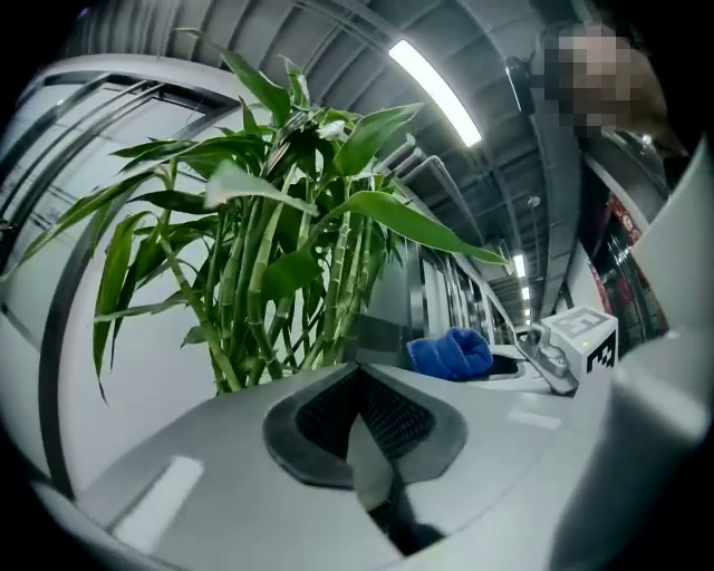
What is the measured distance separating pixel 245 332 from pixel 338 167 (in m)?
0.303

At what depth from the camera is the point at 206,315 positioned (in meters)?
0.175

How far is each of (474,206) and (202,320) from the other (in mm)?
2950

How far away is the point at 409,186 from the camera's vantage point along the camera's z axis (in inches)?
82.82

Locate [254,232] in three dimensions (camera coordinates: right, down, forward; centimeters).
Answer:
(-12.5, -6.3, 18.7)

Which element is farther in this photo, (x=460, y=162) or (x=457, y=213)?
(x=457, y=213)

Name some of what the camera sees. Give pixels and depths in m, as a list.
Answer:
- cloth (451,352): 0.127 m
- green stalks (279,301): 0.198 m

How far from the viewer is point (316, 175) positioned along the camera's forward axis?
27.4 cm

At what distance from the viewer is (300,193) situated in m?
0.262

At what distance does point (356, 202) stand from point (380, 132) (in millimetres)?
91

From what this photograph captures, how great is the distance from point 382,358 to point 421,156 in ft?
6.202

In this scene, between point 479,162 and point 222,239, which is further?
point 479,162

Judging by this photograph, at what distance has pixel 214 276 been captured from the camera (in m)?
0.244

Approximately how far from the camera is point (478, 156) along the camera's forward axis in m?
1.459

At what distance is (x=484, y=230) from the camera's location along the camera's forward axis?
2361 millimetres

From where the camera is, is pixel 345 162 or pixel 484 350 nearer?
pixel 484 350

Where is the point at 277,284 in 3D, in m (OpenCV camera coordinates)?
(-0.089, 0.002, 0.182)

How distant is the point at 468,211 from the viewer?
6.334ft
